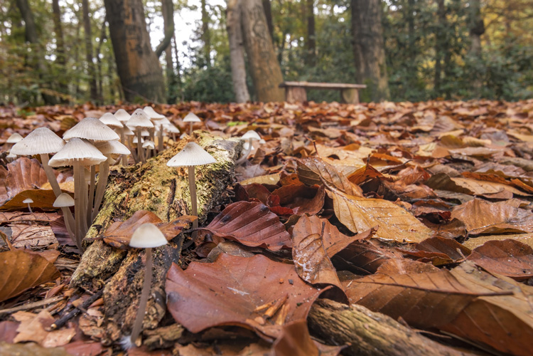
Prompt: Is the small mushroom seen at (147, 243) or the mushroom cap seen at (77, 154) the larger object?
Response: the small mushroom

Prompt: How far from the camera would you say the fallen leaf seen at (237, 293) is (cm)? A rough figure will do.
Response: 19 centimetres

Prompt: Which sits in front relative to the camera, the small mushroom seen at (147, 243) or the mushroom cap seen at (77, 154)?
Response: the small mushroom

